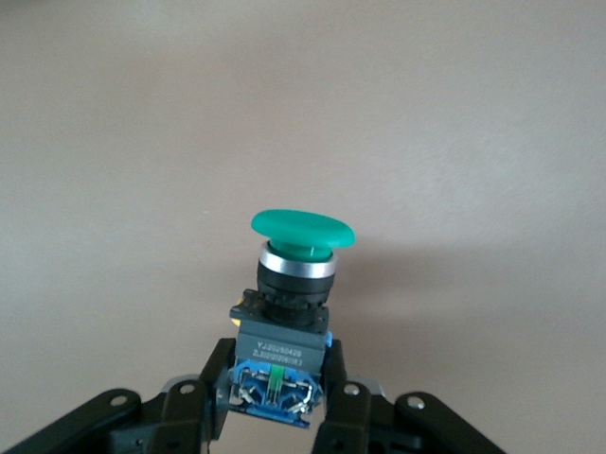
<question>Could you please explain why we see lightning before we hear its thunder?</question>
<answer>Light travels much faster than sound, so the flash reaches us first.</answer>
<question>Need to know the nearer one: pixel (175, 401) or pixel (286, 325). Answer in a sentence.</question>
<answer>Of pixel (286, 325) and pixel (175, 401), the one nearer the lens is pixel (175, 401).</answer>
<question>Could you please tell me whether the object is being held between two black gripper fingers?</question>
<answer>Yes, it is held between two black gripper fingers.</answer>
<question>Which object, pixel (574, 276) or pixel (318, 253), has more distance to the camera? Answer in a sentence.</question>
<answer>Of the two, pixel (574, 276) and pixel (318, 253), the farther is pixel (574, 276).</answer>
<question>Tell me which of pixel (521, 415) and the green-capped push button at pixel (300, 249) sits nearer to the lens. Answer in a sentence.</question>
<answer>Between pixel (521, 415) and the green-capped push button at pixel (300, 249), the one closer to the camera is the green-capped push button at pixel (300, 249).</answer>
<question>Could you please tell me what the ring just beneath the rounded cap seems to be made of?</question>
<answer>It seems to be made of shiny silver metal.</answer>
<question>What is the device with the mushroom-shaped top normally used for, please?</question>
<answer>Pressing to switch a machine or circuit</answer>
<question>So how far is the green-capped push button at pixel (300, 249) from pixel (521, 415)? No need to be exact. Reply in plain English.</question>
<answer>Straight-line distance, the green-capped push button at pixel (300, 249) to pixel (521, 415): 9 in.</answer>
